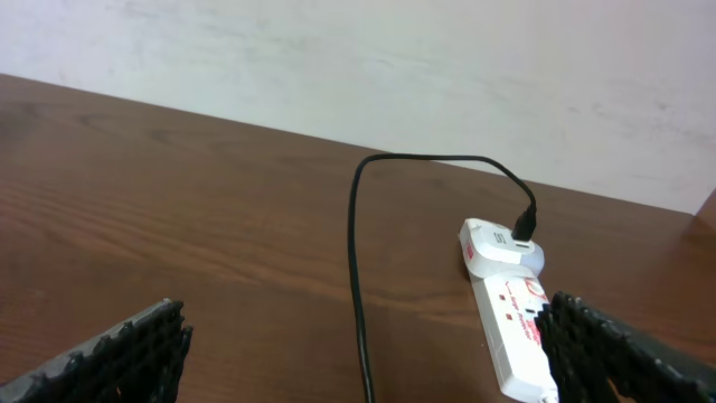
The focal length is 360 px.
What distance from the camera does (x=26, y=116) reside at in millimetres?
530

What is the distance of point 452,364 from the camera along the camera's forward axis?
0.28 meters

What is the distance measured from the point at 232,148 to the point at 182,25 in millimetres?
210

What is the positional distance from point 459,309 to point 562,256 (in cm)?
18.1

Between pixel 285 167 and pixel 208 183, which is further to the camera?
pixel 285 167

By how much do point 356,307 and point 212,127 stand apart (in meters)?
0.43

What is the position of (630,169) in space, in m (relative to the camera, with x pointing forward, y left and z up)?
(0.599, -0.460, 0.050)

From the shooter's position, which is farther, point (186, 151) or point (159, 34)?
point (159, 34)

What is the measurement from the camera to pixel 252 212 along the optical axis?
41.2cm

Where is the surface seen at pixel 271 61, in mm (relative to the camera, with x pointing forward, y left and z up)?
(570, 131, 218)

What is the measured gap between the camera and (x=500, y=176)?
605 mm

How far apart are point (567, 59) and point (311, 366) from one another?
543 millimetres

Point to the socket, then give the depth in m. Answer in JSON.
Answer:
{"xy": [515, 329], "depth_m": 0.294}

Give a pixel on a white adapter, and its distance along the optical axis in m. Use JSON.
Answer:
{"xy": [499, 243], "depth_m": 0.341}

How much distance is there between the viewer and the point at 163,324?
0.282ft

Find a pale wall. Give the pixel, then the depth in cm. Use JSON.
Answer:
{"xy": [449, 67], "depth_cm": 55.0}

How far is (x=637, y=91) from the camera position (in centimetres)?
53.9

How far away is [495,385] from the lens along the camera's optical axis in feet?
0.89

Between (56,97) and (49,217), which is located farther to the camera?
(56,97)

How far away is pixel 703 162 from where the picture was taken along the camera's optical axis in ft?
1.91
